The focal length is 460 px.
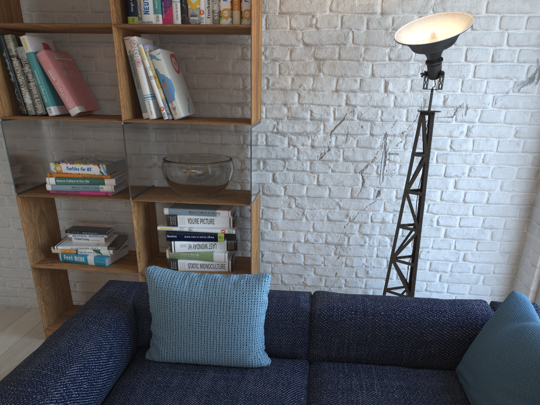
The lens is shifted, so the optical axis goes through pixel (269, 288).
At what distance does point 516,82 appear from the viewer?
2.43 m

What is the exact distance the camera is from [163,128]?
107 inches

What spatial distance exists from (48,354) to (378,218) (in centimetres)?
198

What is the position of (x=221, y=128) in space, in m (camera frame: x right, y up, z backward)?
(-0.28, 0.93, -2.68)

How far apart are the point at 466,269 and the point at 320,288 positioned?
3.01ft

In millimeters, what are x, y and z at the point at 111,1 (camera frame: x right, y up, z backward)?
(-731, 1316, -2113)

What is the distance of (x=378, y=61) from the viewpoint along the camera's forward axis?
2.46 metres

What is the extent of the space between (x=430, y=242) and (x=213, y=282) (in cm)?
156

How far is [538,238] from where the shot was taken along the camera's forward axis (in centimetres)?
258

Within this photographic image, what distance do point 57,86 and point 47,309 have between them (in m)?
1.32

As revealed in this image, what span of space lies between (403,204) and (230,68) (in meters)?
1.21

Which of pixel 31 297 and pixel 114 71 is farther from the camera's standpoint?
pixel 31 297

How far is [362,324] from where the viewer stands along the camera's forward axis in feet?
6.46

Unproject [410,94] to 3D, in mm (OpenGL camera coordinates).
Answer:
(763, 1054, -2504)

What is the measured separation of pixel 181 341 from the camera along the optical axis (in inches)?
74.9

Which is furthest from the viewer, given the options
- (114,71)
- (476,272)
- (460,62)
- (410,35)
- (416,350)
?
(476,272)

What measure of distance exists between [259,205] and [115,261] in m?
0.94

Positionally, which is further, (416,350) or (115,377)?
(416,350)

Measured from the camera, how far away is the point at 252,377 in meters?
1.88

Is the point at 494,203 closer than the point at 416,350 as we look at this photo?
No

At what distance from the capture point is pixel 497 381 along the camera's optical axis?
5.10ft

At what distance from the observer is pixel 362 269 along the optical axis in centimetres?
294

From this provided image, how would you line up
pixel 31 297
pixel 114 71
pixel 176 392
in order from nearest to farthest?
pixel 176 392 < pixel 114 71 < pixel 31 297
